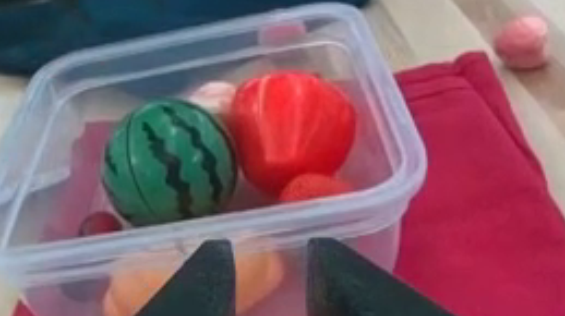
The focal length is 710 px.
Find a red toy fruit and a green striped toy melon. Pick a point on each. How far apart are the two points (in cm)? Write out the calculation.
Red toy fruit: at (291, 110), depth ≈ 31.9 cm
Green striped toy melon: at (169, 153), depth ≈ 30.3 cm
Offset across the image ≈ 5.8 cm
Depth offset = 31.9 - 30.3 = 1.6 cm
Straight-line distance = sqrt(offset across the image^2 + depth offset^2) = sqrt(5.8^2 + 1.6^2) = 6.0 cm
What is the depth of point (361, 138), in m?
0.324
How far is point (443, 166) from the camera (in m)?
0.330
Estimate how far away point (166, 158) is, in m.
0.302
